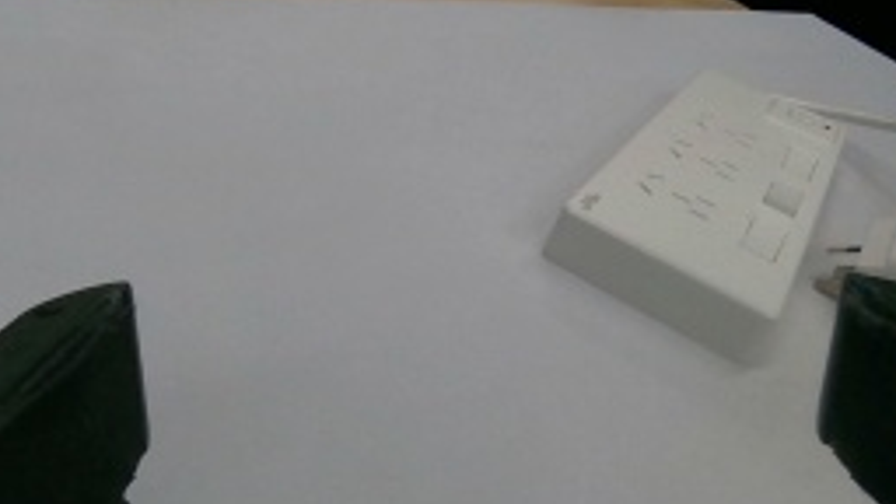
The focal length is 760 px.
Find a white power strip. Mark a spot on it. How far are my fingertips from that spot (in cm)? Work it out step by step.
Where the fingertips would meet: at (467, 316), depth ≈ 11.4 cm
White power strip: at (684, 229), depth ≈ 29.1 cm
Ahead = object depth - fingertip depth = 29.1 - 11.4 = 17.7 cm
Right of the fingertips ≈ 9.8 cm
Down from the fingertips ≈ -2.2 cm
Straight-line distance = sqrt(ahead^2 + right^2 + down^2) = sqrt(17.7^2 + 9.8^2 + (-2.2)^2) = 20.4 cm
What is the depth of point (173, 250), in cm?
25.6
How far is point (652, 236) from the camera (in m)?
0.282
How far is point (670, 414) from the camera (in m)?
0.246
